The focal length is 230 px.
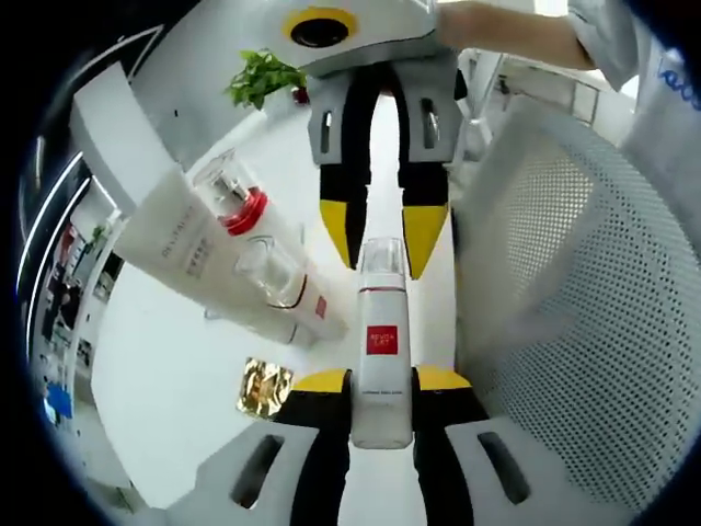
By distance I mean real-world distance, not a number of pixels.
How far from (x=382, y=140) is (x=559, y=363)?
1.453 ft

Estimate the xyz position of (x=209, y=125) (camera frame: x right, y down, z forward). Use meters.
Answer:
(-1.851, -1.643, 1.771)

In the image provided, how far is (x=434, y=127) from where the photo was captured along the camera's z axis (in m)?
0.095

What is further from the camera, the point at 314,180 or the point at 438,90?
the point at 314,180

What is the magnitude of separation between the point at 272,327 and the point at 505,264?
203 millimetres

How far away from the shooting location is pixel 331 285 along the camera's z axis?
24.4 centimetres

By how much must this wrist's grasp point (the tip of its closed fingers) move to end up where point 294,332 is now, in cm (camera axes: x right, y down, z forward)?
(-6.2, 0.2, 5.6)

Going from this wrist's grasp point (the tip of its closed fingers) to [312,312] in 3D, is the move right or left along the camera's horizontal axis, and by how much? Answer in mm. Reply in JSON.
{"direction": "left", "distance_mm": 40}

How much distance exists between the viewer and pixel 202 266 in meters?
0.102

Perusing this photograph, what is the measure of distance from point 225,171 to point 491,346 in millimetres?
243

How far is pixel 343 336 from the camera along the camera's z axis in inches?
8.26

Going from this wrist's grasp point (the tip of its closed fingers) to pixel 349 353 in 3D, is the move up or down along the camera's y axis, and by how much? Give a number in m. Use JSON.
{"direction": "down", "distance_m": 0.025}

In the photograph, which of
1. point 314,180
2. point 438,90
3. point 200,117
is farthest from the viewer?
point 200,117

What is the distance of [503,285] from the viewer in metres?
0.186

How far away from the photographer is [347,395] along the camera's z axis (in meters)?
0.090

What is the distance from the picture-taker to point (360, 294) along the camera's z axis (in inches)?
5.11

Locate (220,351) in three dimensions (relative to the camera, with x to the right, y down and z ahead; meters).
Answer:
(-0.186, 0.100, 0.228)

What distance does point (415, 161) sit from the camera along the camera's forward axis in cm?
10.3

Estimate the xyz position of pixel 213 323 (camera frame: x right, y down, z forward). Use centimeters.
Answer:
(-21.4, 7.3, 25.3)

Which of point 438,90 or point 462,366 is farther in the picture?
point 462,366

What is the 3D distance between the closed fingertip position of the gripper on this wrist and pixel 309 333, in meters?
0.093

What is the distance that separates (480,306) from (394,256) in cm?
11.0

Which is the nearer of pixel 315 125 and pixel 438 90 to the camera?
pixel 438 90

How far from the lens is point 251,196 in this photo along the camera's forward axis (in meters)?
0.139

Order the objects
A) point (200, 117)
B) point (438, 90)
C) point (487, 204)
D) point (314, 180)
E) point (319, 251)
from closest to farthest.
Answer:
1. point (438, 90)
2. point (487, 204)
3. point (319, 251)
4. point (314, 180)
5. point (200, 117)

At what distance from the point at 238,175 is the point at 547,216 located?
22.7 cm

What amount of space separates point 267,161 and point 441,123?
0.529 m
